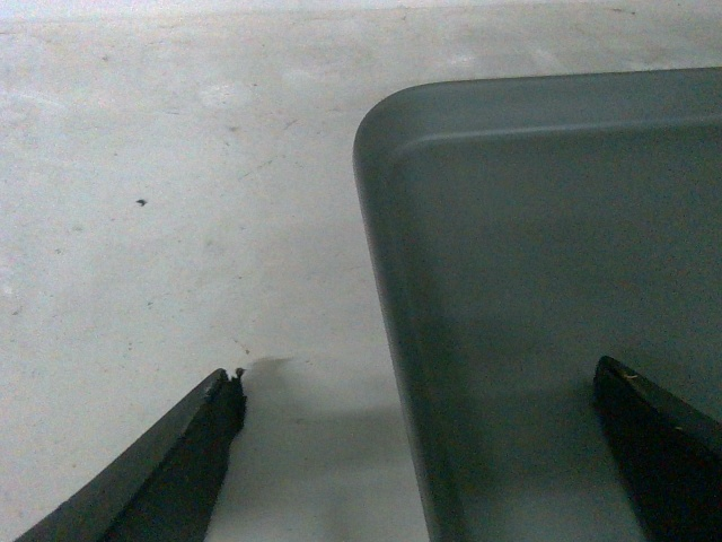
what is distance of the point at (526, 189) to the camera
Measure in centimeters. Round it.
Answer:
That's 14 cm.
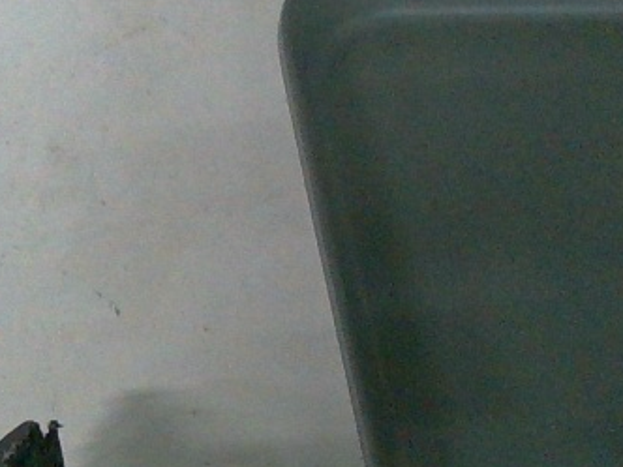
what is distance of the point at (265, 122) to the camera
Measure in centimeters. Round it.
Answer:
That's 16 cm.
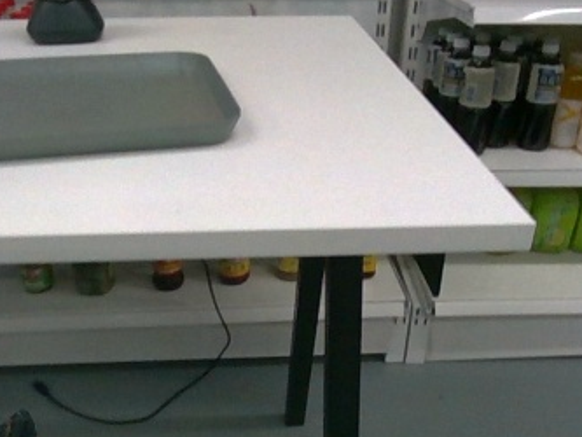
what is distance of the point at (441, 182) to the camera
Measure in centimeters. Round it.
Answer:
That's 53 cm.
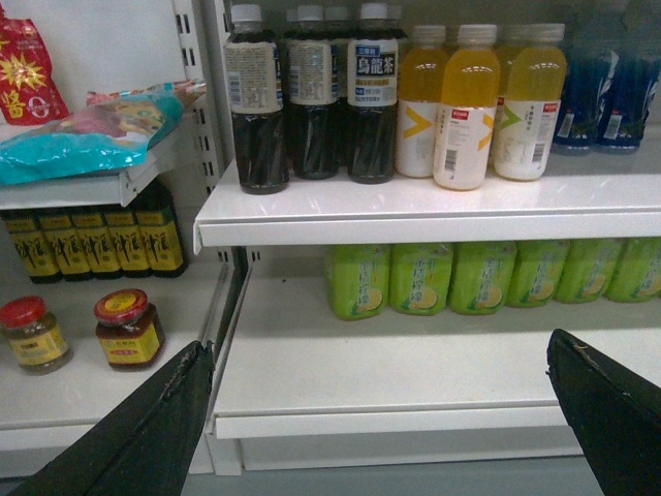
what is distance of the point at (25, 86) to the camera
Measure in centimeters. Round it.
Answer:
That's 66 cm.
